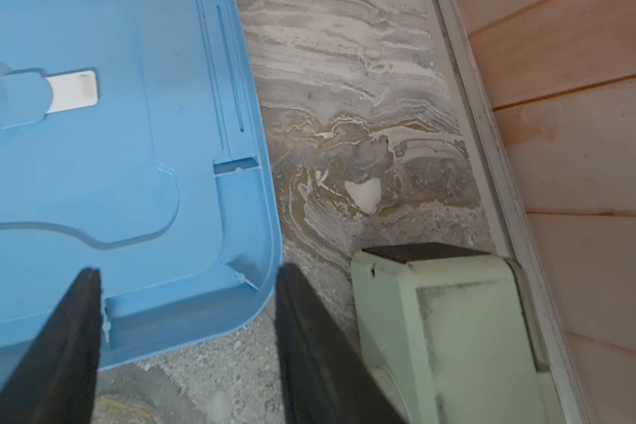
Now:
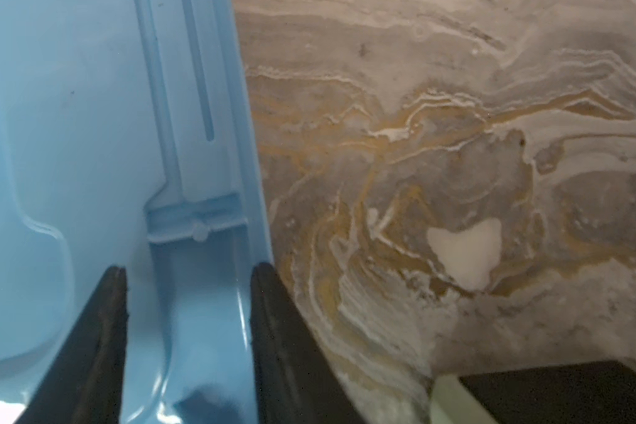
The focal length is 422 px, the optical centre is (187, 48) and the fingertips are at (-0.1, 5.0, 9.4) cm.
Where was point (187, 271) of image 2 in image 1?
[232, 194]
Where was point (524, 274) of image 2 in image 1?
[393, 206]
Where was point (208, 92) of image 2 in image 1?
[241, 111]
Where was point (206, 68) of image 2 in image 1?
[240, 100]
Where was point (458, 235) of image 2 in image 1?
[360, 185]
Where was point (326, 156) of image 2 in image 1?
[295, 144]
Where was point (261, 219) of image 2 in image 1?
[268, 171]
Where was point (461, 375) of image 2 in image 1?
[367, 250]
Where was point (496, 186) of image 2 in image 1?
[376, 162]
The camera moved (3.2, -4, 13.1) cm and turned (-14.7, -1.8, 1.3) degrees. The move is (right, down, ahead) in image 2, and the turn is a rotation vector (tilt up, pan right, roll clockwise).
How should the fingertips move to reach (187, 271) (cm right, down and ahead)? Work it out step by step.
Match in image 1: (232, 194)
Lens distortion: small
Without the rotation = (232, 194) rotated by (14.7, 1.8, -1.3) degrees = (245, 80)
Shift in y = 80 - 271 = -191 px
Pixels from centre = 80 - 48 = 32 px
Depth = (focal length * move down - pixels from centre * move ahead) / shift = (422 * (-4) - 32 * 13.1) / (-191) = (-1688 - 419.2) / (-191) = -2107.2 / (-191) = 11.0 cm
Right of the camera ≈ 0.0 cm
Down from the camera ≈ 5.5 cm
Offset = (right, down, depth) - fingertips = (0.0, 5.5, 11.0) - (-0.1, 5.0, 9.4) = (0.1, 0.5, 1.6) cm
Between the fingers? maybe
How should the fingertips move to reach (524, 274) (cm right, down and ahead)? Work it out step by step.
Match in image 1: (393, 206)
Lens distortion: small
Without the rotation = (393, 206) rotated by (14.7, 1.8, -1.3) degrees = (399, 88)
Shift in y = 88 - 274 = -186 px
Pixels from centre = 88 - 48 = 40 px
Depth = (focal length * move down - pixels from centre * move ahead) / shift = (422 * (-4) - 40 * 13.1) / (-186) = (-1688 - 524) / (-186) = -2212 / (-186) = 11.9 cm
Right of the camera ≈ 9.6 cm
Down from the camera ≈ 6.0 cm
Offset = (right, down, depth) - fingertips = (9.6, 6.0, 11.9) - (-0.1, 5.0, 9.4) = (9.7, 1.0, 2.5) cm
Between the fingers? no
